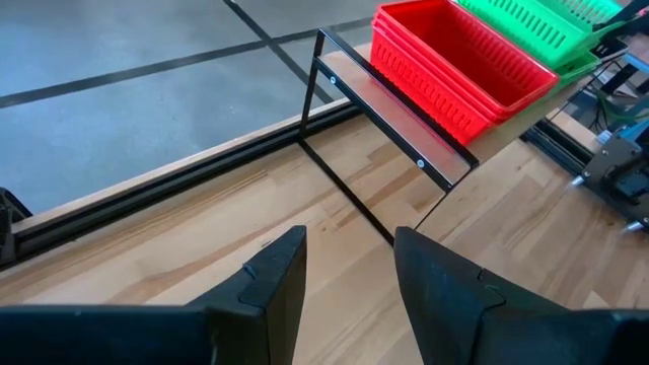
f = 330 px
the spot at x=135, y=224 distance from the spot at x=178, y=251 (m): 0.057
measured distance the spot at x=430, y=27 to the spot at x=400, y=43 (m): 0.086
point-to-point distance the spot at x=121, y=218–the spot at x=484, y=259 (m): 0.438
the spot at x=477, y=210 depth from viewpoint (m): 0.478
